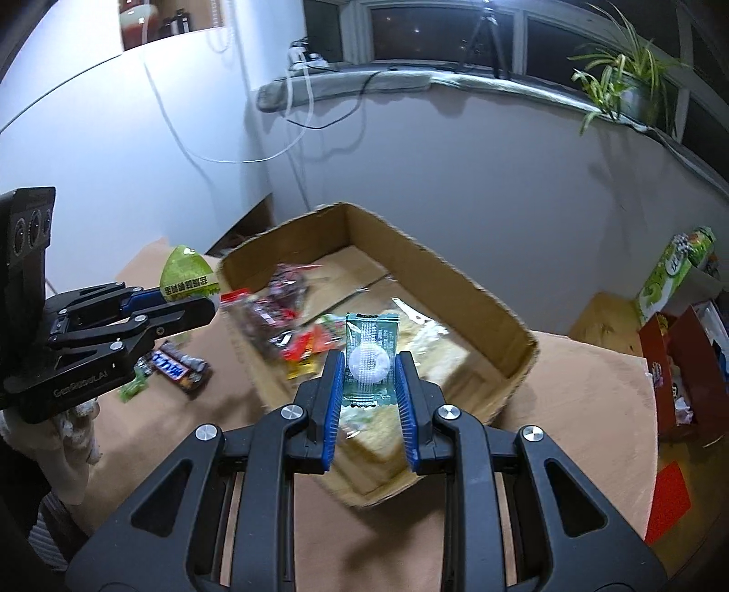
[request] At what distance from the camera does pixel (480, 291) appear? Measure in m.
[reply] roughly 0.206 m
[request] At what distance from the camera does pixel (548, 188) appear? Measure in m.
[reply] roughly 0.469 m
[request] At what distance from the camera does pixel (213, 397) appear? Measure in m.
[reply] roughly 0.223 m
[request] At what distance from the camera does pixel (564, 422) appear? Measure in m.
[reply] roughly 0.177 m
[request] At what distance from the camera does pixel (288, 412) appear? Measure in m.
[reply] roughly 0.076 m
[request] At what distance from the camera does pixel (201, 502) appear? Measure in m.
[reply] roughly 0.040 m
